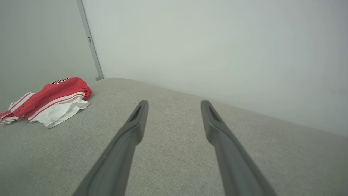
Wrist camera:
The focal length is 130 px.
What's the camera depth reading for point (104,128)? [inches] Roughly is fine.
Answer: 13
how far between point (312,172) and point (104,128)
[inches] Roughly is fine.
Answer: 17
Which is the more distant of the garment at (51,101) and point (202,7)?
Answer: point (202,7)
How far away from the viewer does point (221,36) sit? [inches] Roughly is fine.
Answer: 20
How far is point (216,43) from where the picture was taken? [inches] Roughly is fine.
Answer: 20
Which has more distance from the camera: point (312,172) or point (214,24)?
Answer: point (214,24)
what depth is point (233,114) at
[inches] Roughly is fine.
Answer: 15
